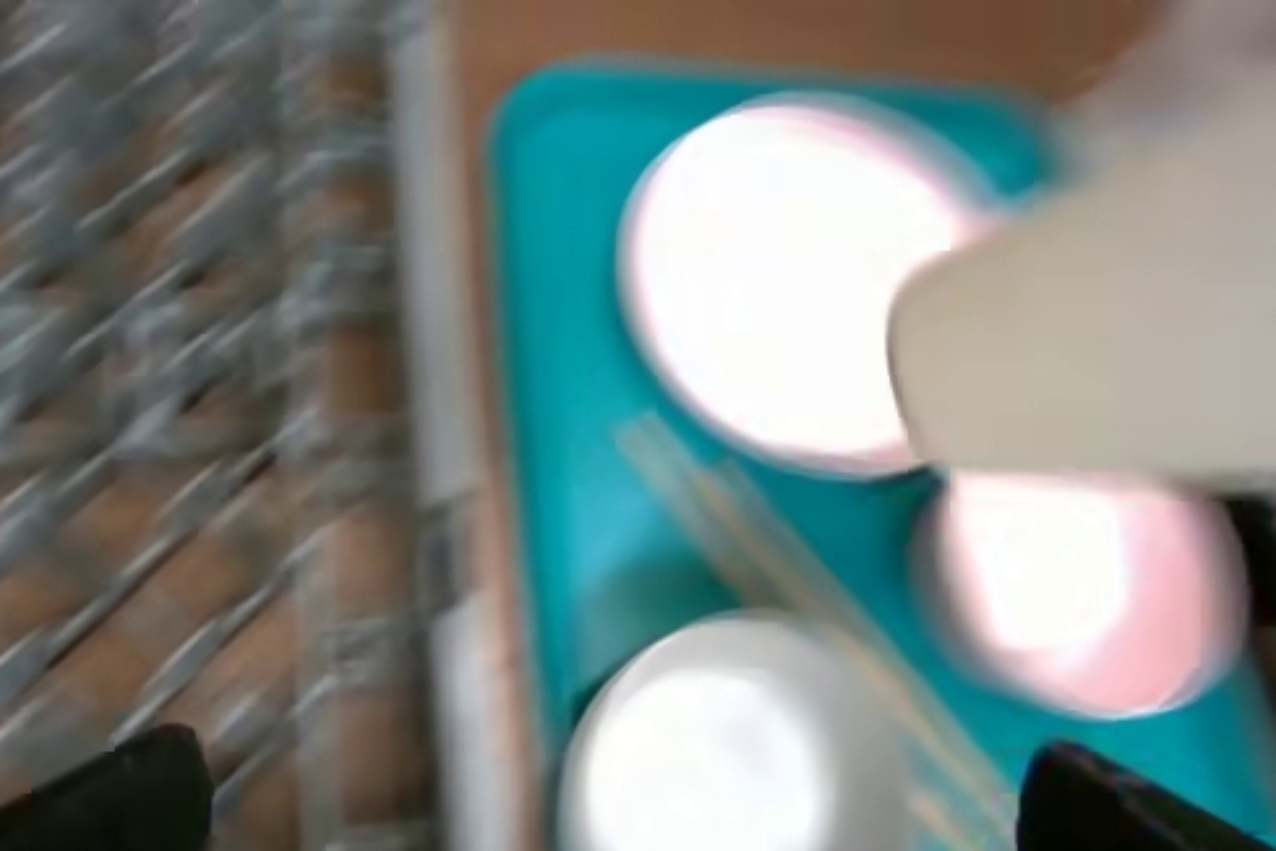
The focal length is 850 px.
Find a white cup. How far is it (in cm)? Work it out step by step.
Location: (724, 787)
Opposite edges: (564, 773), (909, 773)
Size in pixels = 909 - 564 = 345 px
Real size ≈ 12.6 cm
Depth = focal length × real size / size in pixels = 850 × 12.6 / 345 = 31.0 cm
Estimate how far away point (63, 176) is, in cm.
32.9
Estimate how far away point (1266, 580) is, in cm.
37.9
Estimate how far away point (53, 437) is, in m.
0.30
